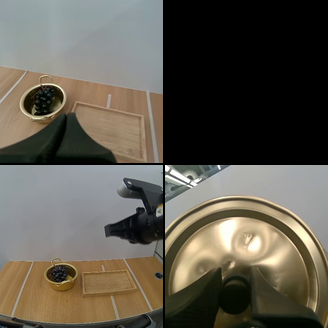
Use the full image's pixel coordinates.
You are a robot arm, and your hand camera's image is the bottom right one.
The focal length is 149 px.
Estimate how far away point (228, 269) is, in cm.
14.2
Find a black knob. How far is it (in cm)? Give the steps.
Position in the image: (234, 295)
Edge pixels: (234, 275), (234, 314)
Size in pixels = 314 - 275 = 39 px
Real size ≈ 2.9 cm
Depth = focal length × real size / size in pixels = 149 × 2.9 / 39 = 11.1 cm
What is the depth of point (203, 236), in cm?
14.5
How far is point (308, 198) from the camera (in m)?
0.351
